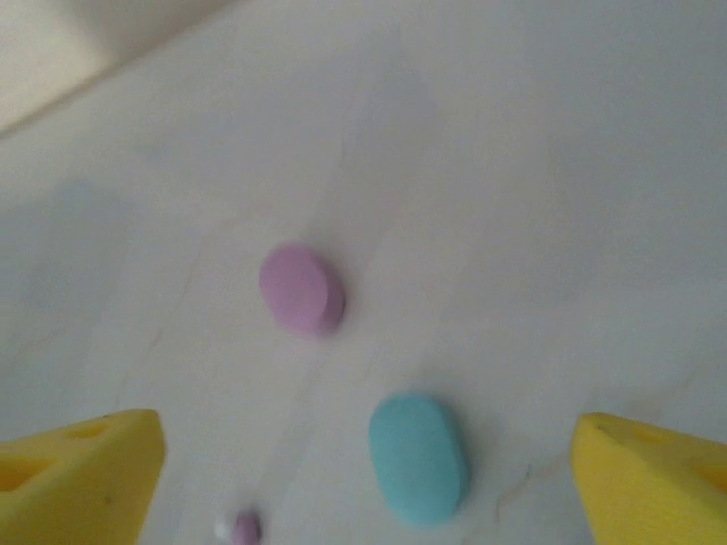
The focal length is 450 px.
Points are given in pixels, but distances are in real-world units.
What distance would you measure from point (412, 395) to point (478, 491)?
54 millimetres

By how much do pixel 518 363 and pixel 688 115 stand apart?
14.4cm

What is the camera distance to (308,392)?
266mm

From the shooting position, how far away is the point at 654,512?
69 mm

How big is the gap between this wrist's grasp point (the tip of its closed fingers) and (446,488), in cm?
12.8

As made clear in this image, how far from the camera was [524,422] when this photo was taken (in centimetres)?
20.8

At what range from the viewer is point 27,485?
62mm

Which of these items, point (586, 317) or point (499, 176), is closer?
point (586, 317)

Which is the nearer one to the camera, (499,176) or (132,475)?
(132,475)

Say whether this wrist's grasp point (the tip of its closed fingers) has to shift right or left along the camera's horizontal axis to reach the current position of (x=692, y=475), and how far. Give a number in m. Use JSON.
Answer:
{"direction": "right", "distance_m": 0.048}

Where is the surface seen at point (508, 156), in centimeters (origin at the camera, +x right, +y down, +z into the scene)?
(8.2, -6.5, 24.8)

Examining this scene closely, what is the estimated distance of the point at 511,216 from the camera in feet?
0.78

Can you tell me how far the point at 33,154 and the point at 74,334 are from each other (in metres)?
0.27

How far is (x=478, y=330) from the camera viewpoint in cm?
22.9

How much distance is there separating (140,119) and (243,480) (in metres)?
0.35

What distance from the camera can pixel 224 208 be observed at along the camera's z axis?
1.124 ft

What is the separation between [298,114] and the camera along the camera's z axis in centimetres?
33.2

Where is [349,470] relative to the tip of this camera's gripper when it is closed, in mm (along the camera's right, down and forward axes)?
(-8, 74, 147)

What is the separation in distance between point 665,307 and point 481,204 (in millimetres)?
101

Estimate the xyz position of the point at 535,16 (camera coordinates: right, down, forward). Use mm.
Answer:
(104, -153, 263)

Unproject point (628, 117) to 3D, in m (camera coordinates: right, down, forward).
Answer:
(0.135, -0.078, 0.223)

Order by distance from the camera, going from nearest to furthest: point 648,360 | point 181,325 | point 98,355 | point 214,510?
point 648,360, point 214,510, point 181,325, point 98,355

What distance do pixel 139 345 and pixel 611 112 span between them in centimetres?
35.3

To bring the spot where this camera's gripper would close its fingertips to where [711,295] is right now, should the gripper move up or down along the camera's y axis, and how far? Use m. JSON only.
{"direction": "up", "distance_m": 0.024}

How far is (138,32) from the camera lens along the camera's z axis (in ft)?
1.50

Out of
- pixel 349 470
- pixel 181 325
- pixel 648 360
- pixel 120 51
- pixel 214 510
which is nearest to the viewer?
pixel 648 360

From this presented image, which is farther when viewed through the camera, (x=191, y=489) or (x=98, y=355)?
(x=98, y=355)
